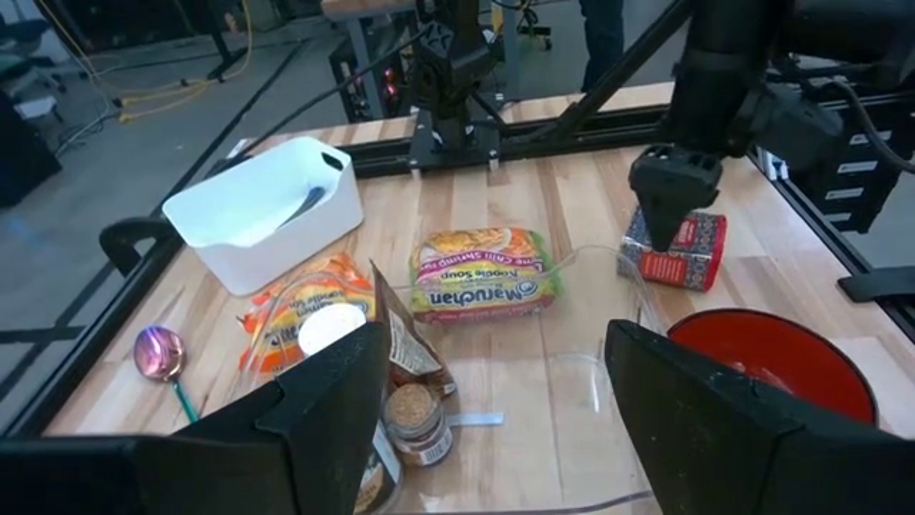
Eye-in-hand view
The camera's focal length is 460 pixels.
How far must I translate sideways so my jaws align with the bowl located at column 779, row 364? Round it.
right by 8 in

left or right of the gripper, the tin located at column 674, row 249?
right

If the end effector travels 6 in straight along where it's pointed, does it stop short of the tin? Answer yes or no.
yes

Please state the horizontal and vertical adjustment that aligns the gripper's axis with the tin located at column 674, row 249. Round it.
right by 7 in, down by 3 in

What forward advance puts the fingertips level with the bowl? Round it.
around 7 in

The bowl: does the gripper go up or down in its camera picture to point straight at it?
down

